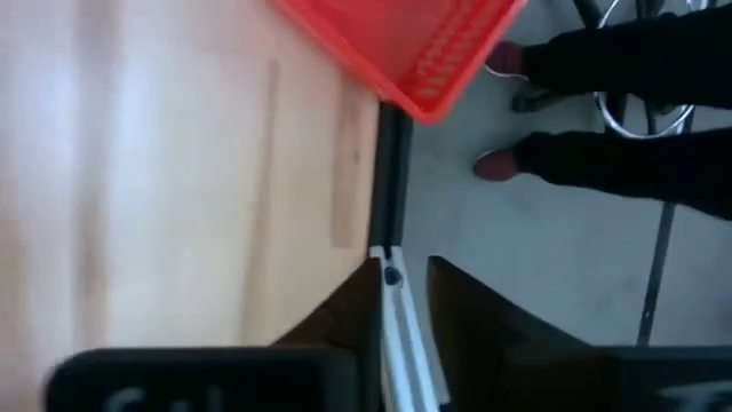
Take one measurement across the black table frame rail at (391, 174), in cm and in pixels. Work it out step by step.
Real size ~ 2.1 cm
Edge pixels: (375, 174), (408, 176)
Size in pixels = sqrt((408 - 375)**2 + (176 - 174)**2) = 33 px
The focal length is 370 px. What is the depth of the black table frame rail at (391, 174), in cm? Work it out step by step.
Distance = focal length * real size / size in pixels = 370 * 2.1 / 33 = 23.5 cm
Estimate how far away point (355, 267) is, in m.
0.22
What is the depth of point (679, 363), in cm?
3.5
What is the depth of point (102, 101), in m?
0.17
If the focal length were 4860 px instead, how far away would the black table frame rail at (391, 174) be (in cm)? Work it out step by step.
Distance = focal length * real size / size in pixels = 4860 * 2.1 / 33 = 309.3 cm
